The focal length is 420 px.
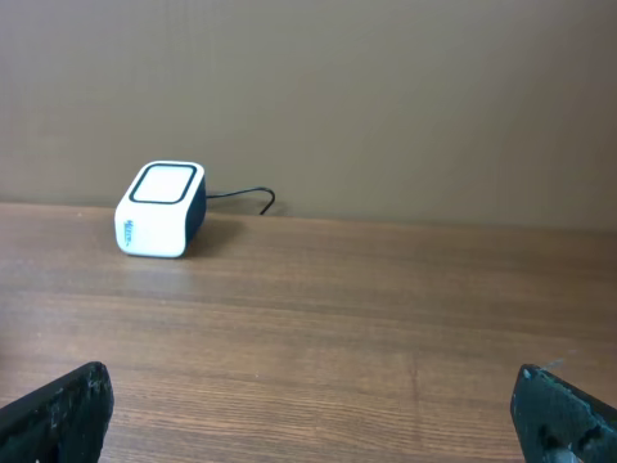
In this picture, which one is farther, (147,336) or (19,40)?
(19,40)

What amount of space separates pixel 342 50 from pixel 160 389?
17.41 inches

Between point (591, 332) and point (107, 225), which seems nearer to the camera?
point (591, 332)

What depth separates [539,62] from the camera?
0.518 meters

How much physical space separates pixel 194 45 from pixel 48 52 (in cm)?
21.0

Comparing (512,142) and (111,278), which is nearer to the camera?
(111,278)

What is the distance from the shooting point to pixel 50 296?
0.442 m

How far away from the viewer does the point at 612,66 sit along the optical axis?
51.1 centimetres

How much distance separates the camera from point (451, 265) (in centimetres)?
51.6

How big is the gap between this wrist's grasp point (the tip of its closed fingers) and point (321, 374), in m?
0.267

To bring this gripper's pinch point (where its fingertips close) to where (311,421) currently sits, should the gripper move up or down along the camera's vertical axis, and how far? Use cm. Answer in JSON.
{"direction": "down", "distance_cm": 10.5}

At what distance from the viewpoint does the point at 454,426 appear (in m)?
0.304

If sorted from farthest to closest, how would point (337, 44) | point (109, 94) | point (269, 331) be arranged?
point (109, 94), point (337, 44), point (269, 331)

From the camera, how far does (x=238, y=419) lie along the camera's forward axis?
0.307 m

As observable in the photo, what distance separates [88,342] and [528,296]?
0.452 metres

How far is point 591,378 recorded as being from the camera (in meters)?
0.349

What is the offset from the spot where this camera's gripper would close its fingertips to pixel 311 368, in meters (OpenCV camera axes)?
(0.002, 0.082, 0.260)

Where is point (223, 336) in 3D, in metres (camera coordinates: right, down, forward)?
(-0.080, 0.098, 0.389)

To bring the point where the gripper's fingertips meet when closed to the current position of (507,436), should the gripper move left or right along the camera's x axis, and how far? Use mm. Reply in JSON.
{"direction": "right", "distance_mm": 142}

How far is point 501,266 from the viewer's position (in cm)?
51.5

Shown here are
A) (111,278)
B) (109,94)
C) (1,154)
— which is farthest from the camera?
(1,154)

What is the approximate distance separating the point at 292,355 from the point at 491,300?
9.05 inches

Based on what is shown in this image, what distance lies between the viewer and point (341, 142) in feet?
1.929

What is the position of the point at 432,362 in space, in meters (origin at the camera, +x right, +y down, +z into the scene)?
(0.109, 0.114, 0.364)

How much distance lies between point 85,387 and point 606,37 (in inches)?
25.16

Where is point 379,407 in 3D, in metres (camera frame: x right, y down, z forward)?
(0.055, 0.135, 0.320)

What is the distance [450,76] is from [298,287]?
1.097ft
